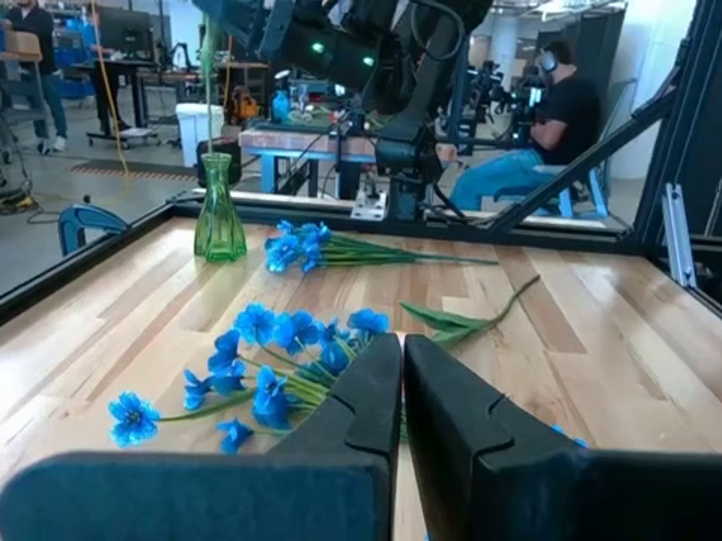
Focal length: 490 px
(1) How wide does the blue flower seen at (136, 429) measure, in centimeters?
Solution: The physical width of the blue flower seen at (136, 429) comes out to 2.4 cm.
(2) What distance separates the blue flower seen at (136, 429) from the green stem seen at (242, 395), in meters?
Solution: The Euclidean distance from the blue flower seen at (136, 429) to the green stem seen at (242, 395) measures 0.084 m.
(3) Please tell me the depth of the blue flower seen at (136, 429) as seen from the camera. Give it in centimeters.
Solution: The distance between the lens and the blue flower seen at (136, 429) is 29.4 cm.
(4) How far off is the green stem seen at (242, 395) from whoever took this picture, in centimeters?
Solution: The z-distance from the camera to the green stem seen at (242, 395) is 36.3 cm.
